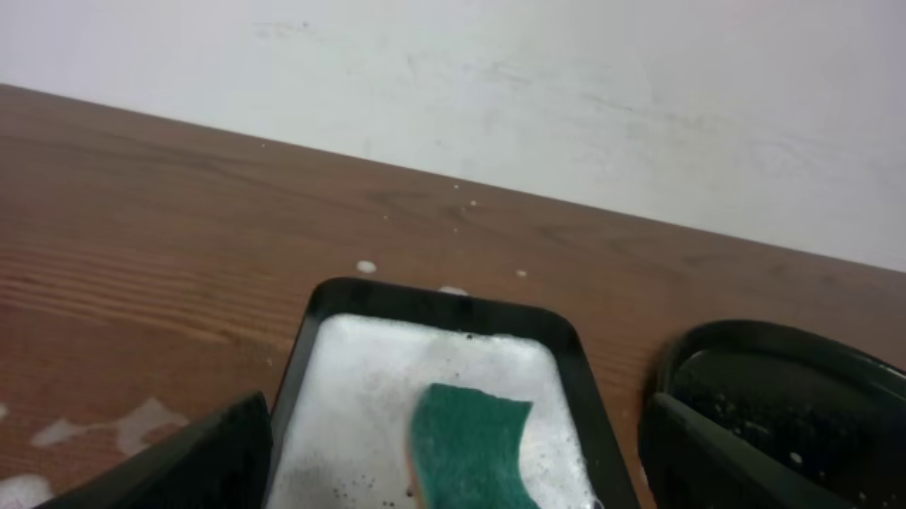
In your own frame, how far and which ways do you need to move to touch the green sponge at (467, 426)? Say it as you would aloud.
=> One centimetre right, twelve centimetres down and eleven centimetres forward.
For the soapy rectangular tray at (363, 297), what's the left/right correction for the gripper? Say it as you would aloud.
=> Seven centimetres left.
What distance is the soapy rectangular tray at (363, 297) from the camera at? Say it as you would aloud.
=> Thirty-three centimetres.
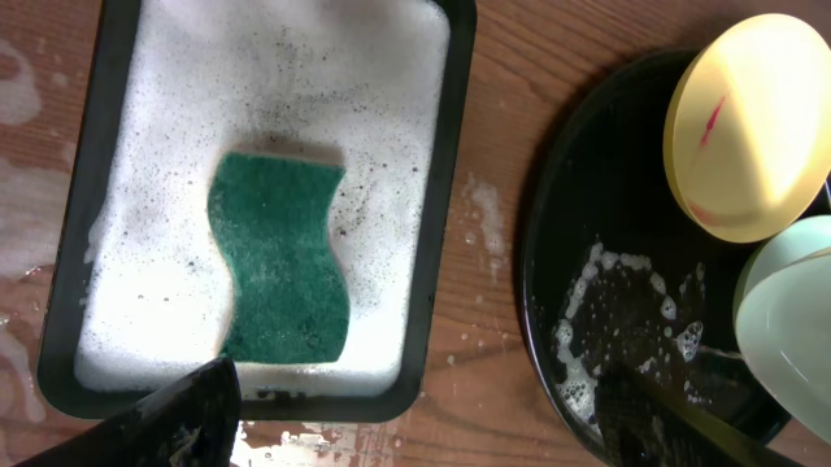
In your own frame, how far and which ways do you need to move to touch the soapy rectangular tray at (82, 402)? Say it as you would aloud.
=> Seventeen centimetres left, ten centimetres down and eight centimetres forward.
For the green sponge at (269, 196), what's the left/right correction for the gripper? Say it as you would aloud.
=> Eight centimetres left.
What distance is the green sponge at (269, 196) from the camera at? Say it as you would aloud.
=> Twenty-three centimetres.
